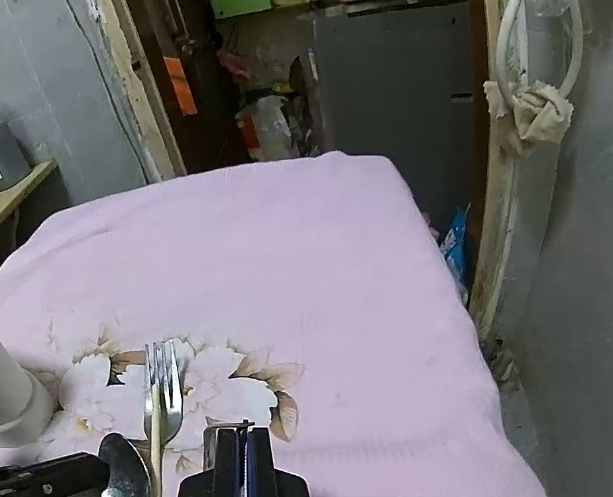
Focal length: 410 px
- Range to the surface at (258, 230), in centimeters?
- 37.4 cm
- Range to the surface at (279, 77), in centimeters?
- 178.8 cm
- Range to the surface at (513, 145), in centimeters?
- 67.7 cm
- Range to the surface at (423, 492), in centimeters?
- 16.8 cm
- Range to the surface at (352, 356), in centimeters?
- 24.9 cm
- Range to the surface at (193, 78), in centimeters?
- 139.9 cm
